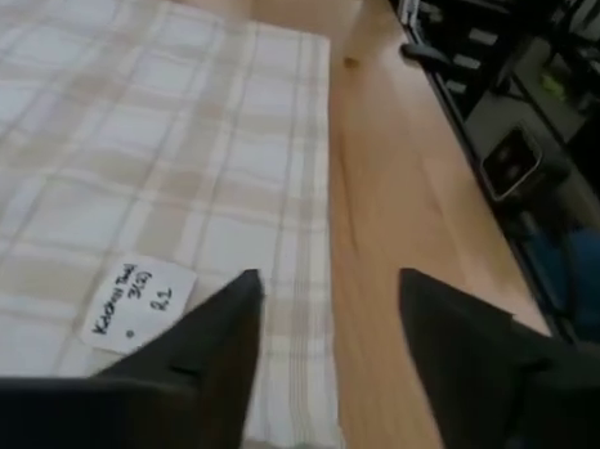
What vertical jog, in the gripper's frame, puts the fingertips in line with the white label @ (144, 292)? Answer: 3.8 cm down
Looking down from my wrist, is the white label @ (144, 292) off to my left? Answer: yep
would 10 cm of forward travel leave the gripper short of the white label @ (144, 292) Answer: nope
